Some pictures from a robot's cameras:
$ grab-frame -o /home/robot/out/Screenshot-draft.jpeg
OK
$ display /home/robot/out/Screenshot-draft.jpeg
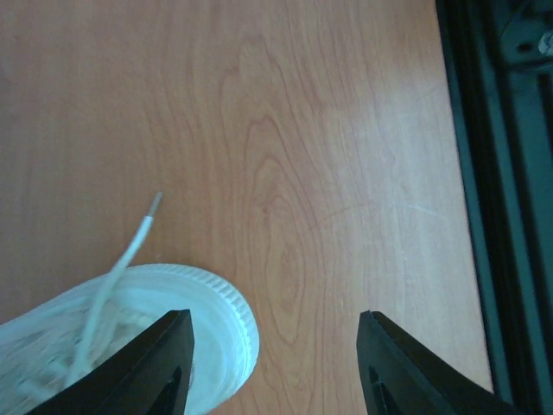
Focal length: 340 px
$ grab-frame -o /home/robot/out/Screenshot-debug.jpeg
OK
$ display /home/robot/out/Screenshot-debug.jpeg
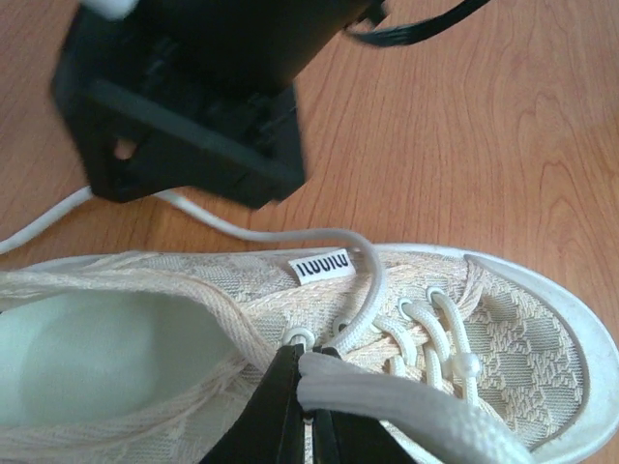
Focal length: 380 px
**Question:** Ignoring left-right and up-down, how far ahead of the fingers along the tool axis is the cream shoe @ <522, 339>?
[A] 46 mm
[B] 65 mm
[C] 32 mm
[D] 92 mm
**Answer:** A

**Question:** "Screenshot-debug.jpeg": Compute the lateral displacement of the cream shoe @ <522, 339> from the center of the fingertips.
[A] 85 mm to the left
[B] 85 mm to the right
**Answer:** B

